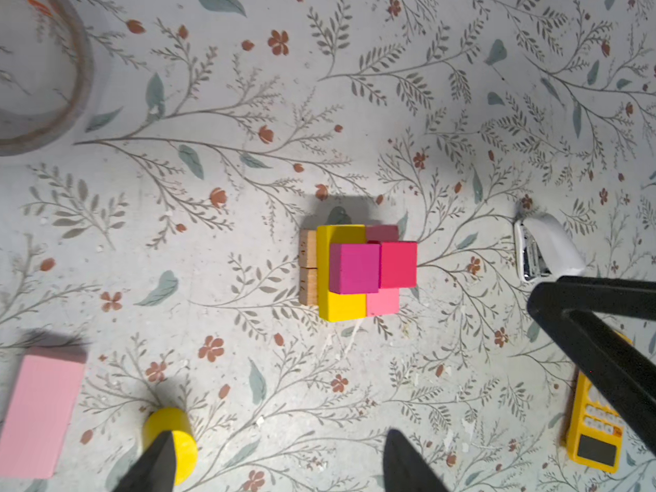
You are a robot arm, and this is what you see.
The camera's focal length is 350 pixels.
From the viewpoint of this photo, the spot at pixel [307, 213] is 0.257 m away.
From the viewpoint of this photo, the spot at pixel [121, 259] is 0.195 m away.
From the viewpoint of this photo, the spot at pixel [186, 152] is 0.213 m away.
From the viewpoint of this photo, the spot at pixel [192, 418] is 0.218 m away.
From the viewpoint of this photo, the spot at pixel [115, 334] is 0.194 m away.
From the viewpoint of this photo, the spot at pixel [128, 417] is 0.199 m away.
